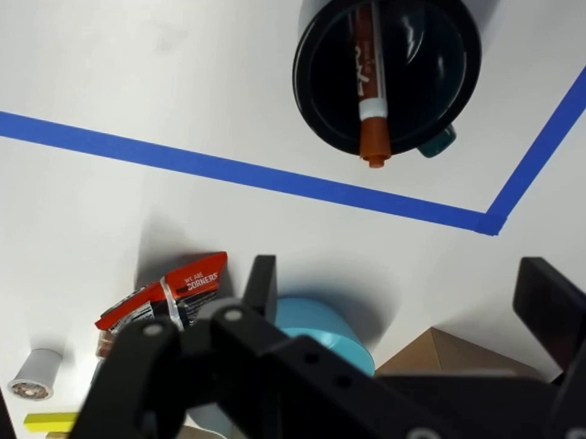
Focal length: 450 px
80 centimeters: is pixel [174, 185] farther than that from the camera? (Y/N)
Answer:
N
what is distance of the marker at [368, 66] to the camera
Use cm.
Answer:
26.9
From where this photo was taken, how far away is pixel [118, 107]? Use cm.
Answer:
36.4
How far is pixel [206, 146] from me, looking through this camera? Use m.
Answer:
0.388
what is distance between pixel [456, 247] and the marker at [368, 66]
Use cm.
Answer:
27.0
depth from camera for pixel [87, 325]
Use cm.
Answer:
55.1
